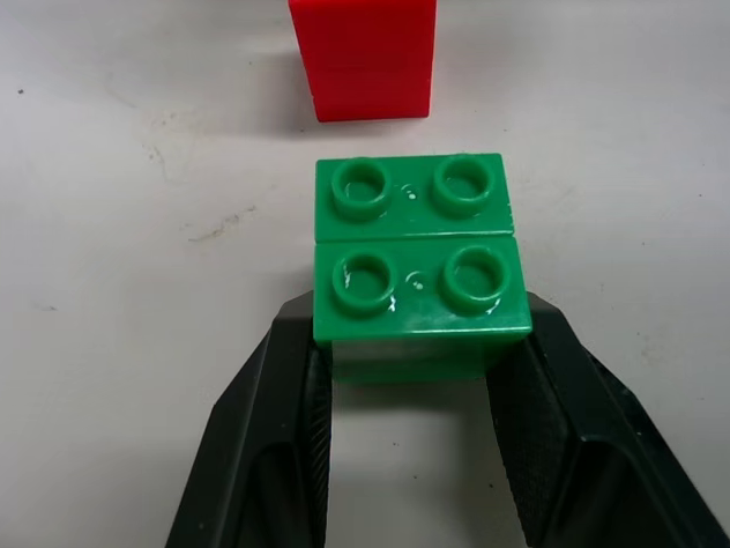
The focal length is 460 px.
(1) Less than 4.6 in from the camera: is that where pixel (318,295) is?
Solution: yes
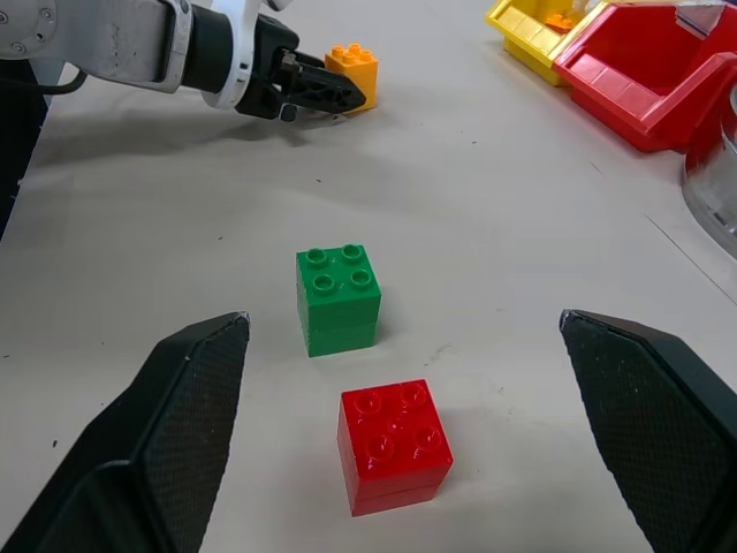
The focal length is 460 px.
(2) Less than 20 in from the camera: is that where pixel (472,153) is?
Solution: yes
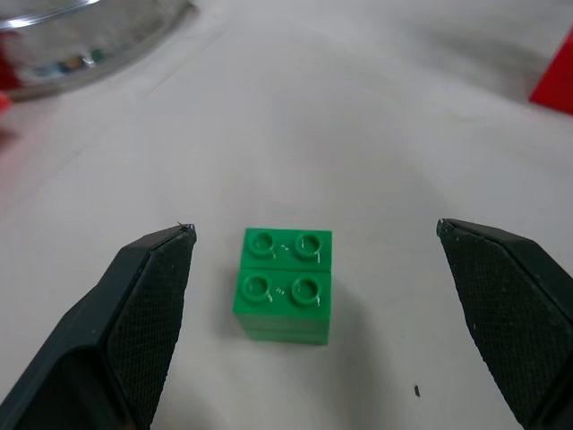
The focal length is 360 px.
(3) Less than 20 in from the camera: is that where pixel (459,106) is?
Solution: yes
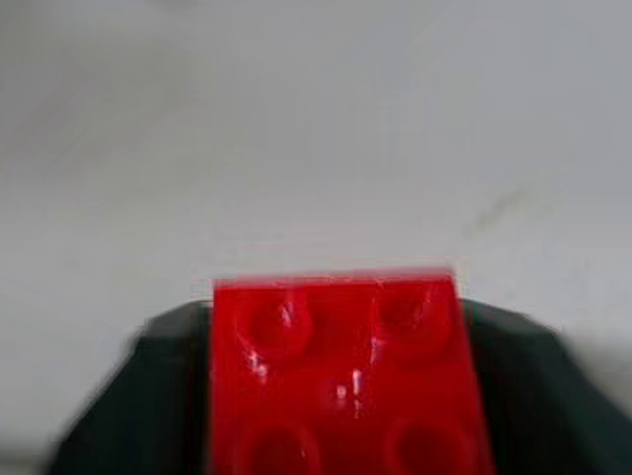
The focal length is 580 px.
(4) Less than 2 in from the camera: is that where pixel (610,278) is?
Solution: no
